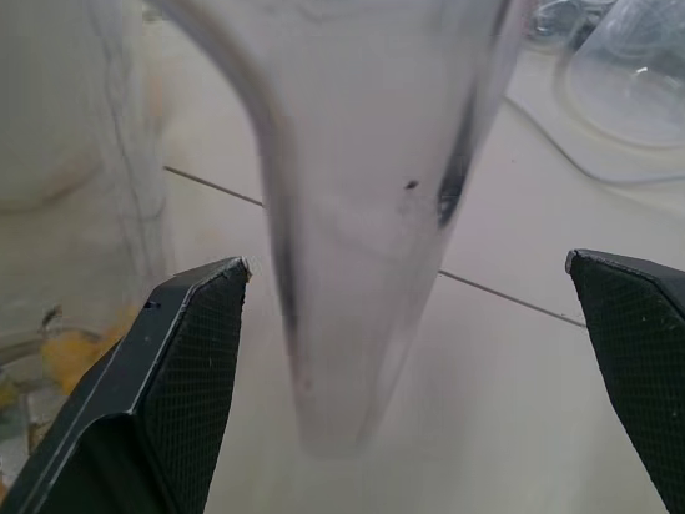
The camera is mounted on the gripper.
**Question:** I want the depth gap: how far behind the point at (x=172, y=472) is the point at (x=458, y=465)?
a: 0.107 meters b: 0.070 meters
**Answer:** a: 0.107 meters

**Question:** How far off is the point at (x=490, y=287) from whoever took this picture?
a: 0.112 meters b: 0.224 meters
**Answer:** b: 0.224 meters

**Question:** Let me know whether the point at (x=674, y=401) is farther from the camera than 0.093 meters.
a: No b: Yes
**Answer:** a: No

